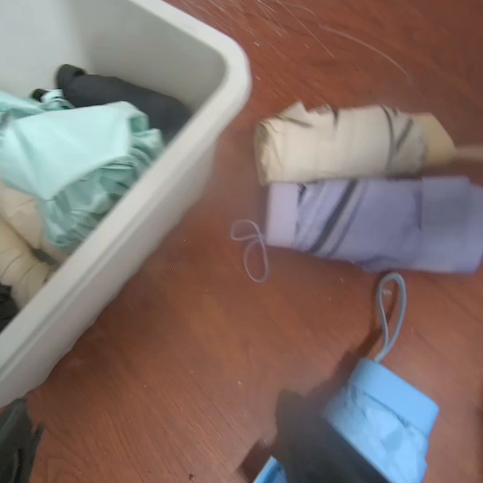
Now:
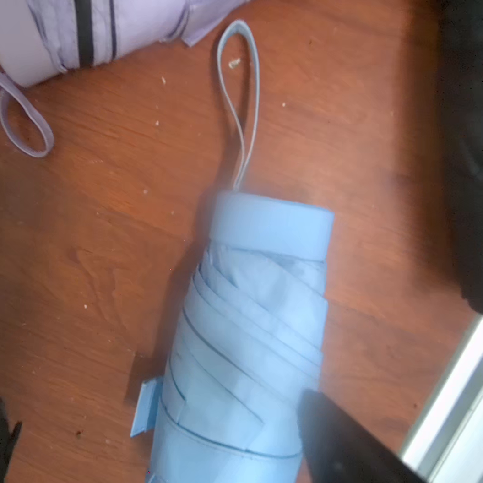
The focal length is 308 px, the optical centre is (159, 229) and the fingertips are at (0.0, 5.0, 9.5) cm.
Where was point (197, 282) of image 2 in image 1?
[336, 404]
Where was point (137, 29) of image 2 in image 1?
[348, 254]
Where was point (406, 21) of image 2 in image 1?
out of view
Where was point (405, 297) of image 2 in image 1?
out of view
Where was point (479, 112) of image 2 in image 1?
out of view
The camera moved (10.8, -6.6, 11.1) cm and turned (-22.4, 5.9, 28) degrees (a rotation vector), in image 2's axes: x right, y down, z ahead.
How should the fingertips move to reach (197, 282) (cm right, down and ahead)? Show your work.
Same point in image 1: (336, 404)
Lens distortion: small
With the camera's turn undone = (336, 404) rotated by (22.4, -5.9, -28) degrees = (311, 188)
Disparity in x = 311 - 197 = 114 px
Pixels from centre = 311 - 159 = 152 px
Depth = (focal length · move right - pixels from centre · move ahead) / disparity = (308 · 10.8 - 152 · 11.1) / 114 = (3326.4 - 1687.2) / 114 = 1639.2 / 114 = 14.4 cm
Right of the camera ≈ 1.7 cm
Down from the camera ≈ 2.3 cm
Offset = (right, down, depth) - fingertips = (1.7, 2.3, 14.4) - (0.0, 5.0, 9.5) = (1.7, -2.7, 4.9) cm
Between the fingers? no
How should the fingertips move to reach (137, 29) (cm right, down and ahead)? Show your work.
Same point in image 1: (348, 254)
Lens distortion: small
With the camera's turn undone = (348, 254) rotated by (22.4, -5.9, -28) degrees = (284, 46)
Disparity in x = 284 - 137 = 147 px
Pixels from centre = 284 - 159 = 125 px
Depth = (focal length · move right - pixels from centre · move ahead) / disparity = (308 · 10.8 - 125 · 11.1) / 147 = (3326.4 - 1387.5) / 147 = 1938.9 / 147 = 13.2 cm
Right of the camera ≈ -1.0 cm
Down from the camera ≈ -8.1 cm
Offset = (right, down, depth) - fingertips = (-1.0, -8.1, 13.2) - (0.0, 5.0, 9.5) = (-1.0, -13.1, 3.7) cm
Between the fingers? no
